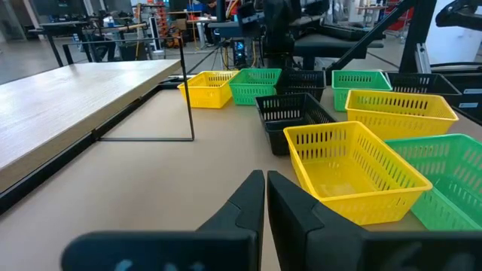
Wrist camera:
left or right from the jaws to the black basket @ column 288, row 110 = Right
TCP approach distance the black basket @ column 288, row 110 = 378 mm
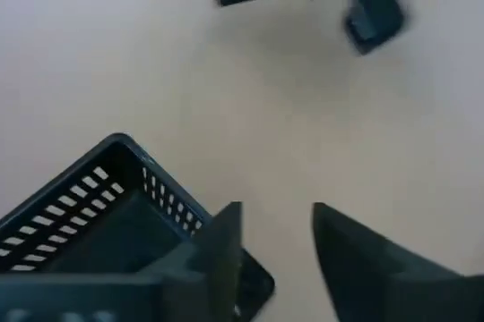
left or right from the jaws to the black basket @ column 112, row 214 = Left
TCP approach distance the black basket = 69 mm
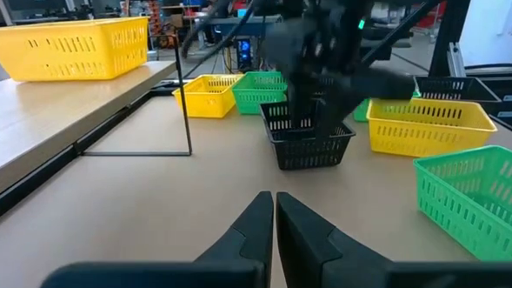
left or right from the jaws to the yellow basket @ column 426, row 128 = Right
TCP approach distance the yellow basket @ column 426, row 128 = 270 mm
